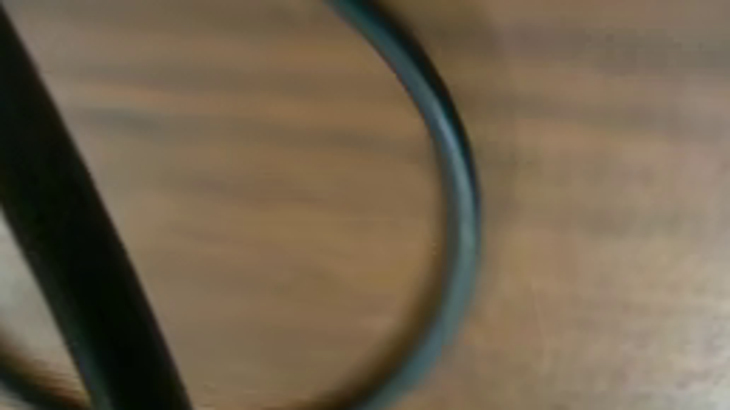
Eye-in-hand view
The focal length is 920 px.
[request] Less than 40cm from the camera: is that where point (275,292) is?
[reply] yes
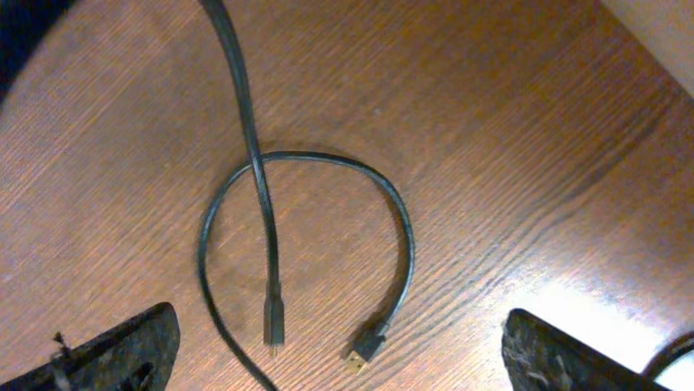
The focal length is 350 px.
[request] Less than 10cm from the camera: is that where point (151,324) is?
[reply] yes
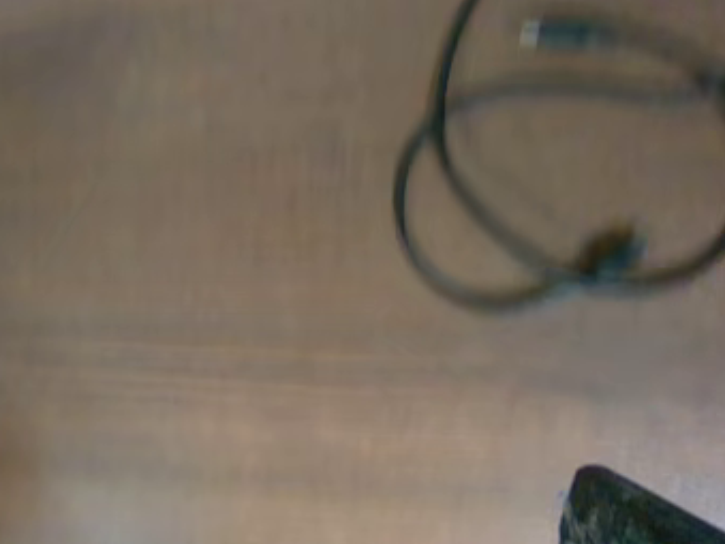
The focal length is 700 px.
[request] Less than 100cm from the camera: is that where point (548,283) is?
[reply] yes
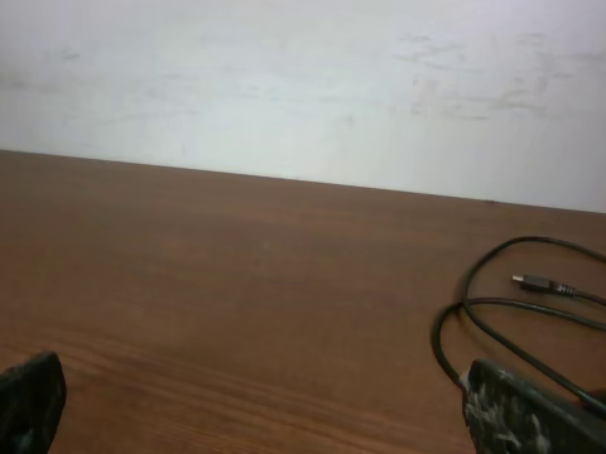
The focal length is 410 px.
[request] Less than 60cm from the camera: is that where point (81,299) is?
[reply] yes
